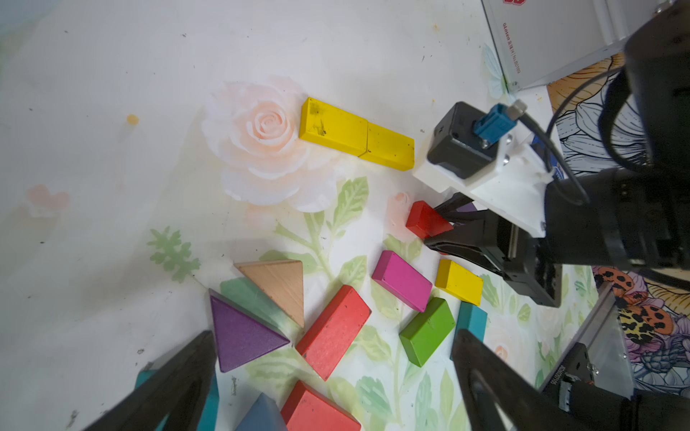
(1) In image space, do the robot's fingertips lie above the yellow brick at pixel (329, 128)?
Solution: no
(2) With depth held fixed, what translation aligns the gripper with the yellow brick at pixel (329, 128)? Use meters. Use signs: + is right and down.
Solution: (-0.007, -0.053)
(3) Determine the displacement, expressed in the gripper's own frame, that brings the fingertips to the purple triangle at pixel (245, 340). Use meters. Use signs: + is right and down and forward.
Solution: (-0.054, 0.041, 0.032)
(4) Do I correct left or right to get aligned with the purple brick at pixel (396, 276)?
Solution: right
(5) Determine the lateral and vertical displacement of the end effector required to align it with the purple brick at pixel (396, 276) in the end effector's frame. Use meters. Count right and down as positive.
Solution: (0.054, 0.064)
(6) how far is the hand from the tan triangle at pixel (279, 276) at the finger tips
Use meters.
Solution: 0.073
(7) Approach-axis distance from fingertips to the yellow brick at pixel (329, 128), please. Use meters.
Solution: 0.150
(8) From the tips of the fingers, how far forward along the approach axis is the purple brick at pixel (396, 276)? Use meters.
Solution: 0.110
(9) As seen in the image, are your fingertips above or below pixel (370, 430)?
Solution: above
